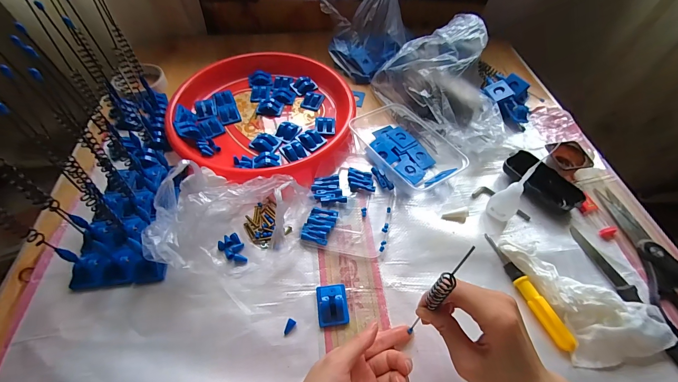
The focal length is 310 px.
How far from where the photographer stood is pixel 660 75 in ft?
2.943

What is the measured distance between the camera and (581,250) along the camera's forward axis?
15.61 inches

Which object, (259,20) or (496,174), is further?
(259,20)

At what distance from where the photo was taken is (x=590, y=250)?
0.401m

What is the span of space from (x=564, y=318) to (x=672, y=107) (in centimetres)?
105.1

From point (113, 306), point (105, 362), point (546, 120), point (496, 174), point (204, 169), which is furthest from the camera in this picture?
point (546, 120)

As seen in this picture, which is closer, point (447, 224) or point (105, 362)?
point (105, 362)

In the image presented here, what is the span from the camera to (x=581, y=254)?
396 mm

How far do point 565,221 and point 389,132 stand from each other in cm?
28.5

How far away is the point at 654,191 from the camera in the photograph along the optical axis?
117.4 centimetres

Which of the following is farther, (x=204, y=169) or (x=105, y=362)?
(x=204, y=169)

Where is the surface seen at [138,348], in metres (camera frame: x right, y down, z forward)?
(-0.210, 0.165, 0.322)

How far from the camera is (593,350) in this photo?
0.319m

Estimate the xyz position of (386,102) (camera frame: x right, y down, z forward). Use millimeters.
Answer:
(88, -166, 570)

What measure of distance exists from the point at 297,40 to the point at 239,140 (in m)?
0.329

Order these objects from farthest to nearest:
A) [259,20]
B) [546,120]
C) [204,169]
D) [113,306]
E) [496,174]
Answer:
[259,20]
[546,120]
[496,174]
[204,169]
[113,306]

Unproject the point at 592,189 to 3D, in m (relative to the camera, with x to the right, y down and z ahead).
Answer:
(0.383, -0.002, 0.462)

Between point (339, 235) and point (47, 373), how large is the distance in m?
0.328

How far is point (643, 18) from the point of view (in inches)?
31.76

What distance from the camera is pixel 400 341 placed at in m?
0.326

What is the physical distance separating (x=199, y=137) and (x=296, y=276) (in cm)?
28.0

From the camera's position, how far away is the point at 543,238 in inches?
16.18

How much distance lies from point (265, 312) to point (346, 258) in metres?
0.113
